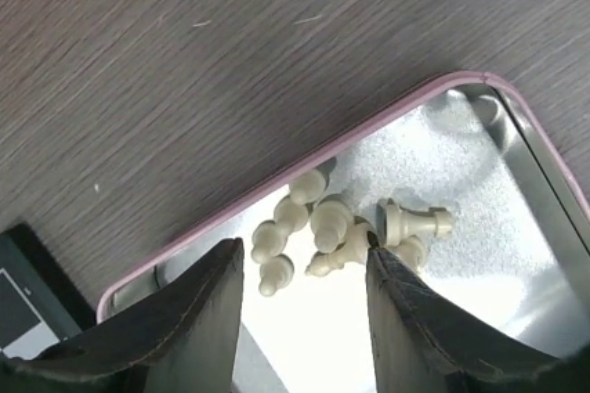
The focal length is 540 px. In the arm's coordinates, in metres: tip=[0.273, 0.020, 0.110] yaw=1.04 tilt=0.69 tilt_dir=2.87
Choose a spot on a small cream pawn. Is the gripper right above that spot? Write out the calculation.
Small cream pawn: pixel (278, 270)
Going straight down, the gripper lands at: (351, 191)
Error right in the picture ≈ -0.033 m
Error up in the picture ≈ -0.039 m
Picture right, in the arm's axes = (cos(yaw), sin(yaw)) = (cos(1.04), sin(1.04)) = (0.506, 0.862)
Picture up, in the arm's axes = (-sin(yaw), cos(yaw)) = (-0.862, 0.506)
Move = error right × picture right + error up × picture up = -0.033 × (0.506, 0.862) + (-0.039) × (-0.862, 0.506) = (0.017, -0.048) m
New position = tip + move = (0.273, 0.020) + (0.017, -0.048) = (0.290, -0.028) m
Distance to move = √(0.017² + (-0.048)²) = 0.051 m
Lined up (within 0.02 m)? 0.051 ≥ 0.02, so no
